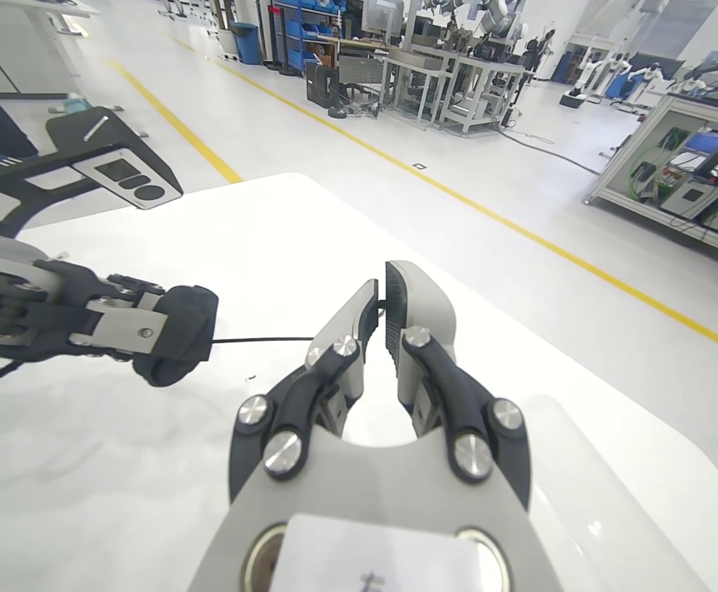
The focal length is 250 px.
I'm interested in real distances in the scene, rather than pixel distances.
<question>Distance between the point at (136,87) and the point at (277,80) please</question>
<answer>1.96 meters</answer>
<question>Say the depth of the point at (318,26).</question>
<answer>4.15 meters</answer>
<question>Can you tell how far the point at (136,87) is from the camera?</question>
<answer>2.84 meters</answer>
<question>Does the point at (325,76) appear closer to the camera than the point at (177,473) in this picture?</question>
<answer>no</answer>
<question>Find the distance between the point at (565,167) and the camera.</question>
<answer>3.21 meters</answer>
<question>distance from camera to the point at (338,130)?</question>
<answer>2.97 meters</answer>
